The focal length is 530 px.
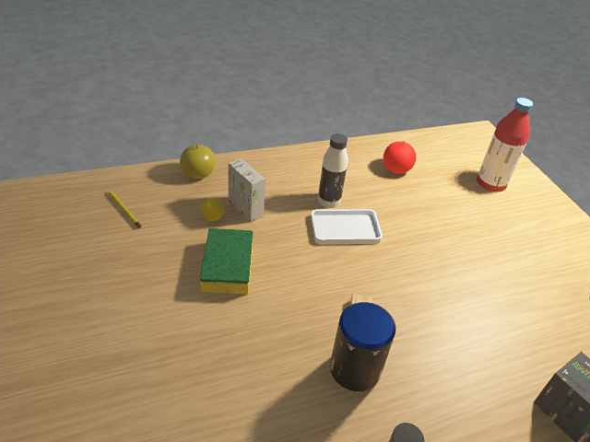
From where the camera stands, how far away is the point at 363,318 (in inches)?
27.01

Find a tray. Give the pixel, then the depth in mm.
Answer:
[346,226], 970 mm

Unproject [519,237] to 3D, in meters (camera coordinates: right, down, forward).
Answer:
(0.426, 0.031, 0.990)

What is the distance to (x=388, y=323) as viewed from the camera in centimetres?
68.2

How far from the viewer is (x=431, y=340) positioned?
802 millimetres

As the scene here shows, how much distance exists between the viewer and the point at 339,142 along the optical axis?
3.023ft

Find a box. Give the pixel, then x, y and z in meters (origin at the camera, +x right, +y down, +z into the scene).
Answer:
[246, 190], at (-0.083, -0.053, 0.927)

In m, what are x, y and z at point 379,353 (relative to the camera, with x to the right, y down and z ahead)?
(0.107, 0.167, 0.668)

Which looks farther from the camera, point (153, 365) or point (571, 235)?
point (571, 235)

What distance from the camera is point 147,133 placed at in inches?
102.64

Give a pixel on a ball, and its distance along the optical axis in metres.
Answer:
[212, 209], 0.931 metres

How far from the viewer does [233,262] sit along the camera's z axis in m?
0.844

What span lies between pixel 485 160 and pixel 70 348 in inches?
32.45

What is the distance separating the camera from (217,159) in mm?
1093

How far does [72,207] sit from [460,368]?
702mm

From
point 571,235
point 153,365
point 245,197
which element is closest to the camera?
point 153,365

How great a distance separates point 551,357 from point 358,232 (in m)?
0.374

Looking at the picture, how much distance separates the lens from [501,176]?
1.060 meters

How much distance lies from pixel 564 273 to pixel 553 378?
0.299m
